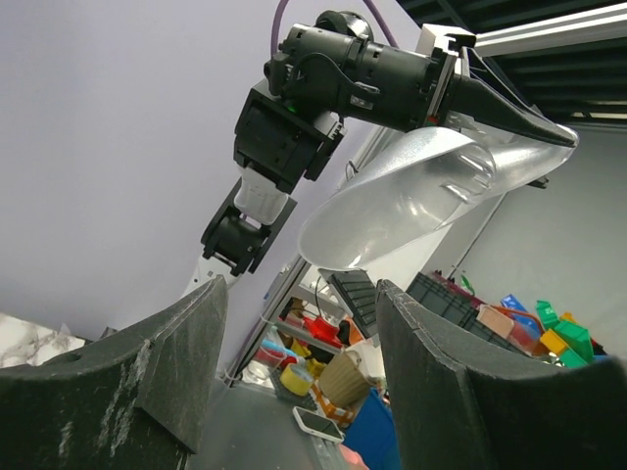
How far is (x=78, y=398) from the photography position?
5.8 centimetres

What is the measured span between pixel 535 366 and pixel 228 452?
0.772 meters

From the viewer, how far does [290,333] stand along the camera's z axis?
1.481 metres

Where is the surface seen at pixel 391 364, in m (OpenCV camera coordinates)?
(0.023, 0.039, 0.119)

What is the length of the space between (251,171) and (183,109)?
437 millimetres

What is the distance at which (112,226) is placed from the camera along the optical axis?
759 millimetres

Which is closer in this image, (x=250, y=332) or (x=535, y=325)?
(x=250, y=332)

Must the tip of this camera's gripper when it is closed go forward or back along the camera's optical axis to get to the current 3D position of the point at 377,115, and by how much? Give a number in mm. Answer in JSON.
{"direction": "forward", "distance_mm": 135}

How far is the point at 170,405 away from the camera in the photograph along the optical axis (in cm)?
9.4

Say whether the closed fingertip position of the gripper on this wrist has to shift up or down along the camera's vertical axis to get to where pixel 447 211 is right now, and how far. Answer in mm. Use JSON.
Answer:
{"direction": "up", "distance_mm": 34}

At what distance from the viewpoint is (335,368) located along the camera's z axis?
2787 millimetres

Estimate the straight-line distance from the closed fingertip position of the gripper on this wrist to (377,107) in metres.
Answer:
0.181

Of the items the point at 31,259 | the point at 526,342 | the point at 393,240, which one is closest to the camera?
the point at 393,240

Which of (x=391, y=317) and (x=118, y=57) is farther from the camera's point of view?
(x=118, y=57)

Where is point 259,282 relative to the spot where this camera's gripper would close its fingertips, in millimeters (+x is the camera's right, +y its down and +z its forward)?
(-126, 81, 742)

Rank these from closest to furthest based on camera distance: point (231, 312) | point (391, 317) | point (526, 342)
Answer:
point (391, 317) → point (231, 312) → point (526, 342)

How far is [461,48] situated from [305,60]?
12.2cm

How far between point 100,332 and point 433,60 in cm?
85.2

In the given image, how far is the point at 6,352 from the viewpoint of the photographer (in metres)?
0.627

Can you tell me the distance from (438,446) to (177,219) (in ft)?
2.611

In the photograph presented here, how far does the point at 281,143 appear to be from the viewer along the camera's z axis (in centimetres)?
32.6

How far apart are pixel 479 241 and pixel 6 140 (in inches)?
105.03

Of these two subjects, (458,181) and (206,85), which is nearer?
(458,181)

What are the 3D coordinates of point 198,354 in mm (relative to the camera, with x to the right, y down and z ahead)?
(-35, 35, 114)

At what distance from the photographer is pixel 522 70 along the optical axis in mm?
2529

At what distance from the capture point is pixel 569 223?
7.636ft

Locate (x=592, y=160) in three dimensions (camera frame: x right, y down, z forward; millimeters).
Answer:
(1734, -500, 2382)
